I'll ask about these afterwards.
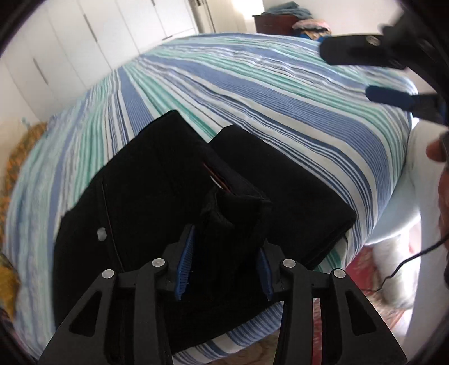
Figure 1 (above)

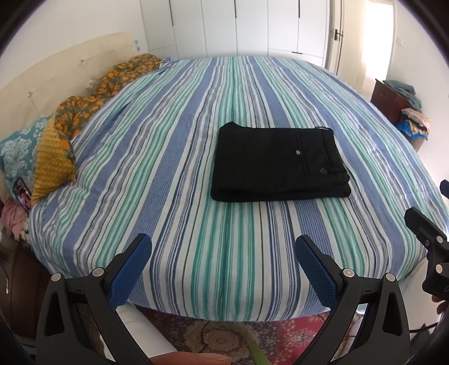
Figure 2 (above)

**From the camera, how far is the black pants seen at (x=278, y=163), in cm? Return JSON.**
{"answer_cm": 36.5}

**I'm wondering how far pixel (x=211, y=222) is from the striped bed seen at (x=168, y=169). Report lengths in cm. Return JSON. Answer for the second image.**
{"answer_cm": 17.5}

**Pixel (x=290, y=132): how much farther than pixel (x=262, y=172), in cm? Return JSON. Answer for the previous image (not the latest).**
{"answer_cm": 3.5}

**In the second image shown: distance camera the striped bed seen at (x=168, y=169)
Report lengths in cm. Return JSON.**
{"answer_cm": 38.7}

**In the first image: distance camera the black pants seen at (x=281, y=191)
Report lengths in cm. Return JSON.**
{"answer_cm": 15.2}

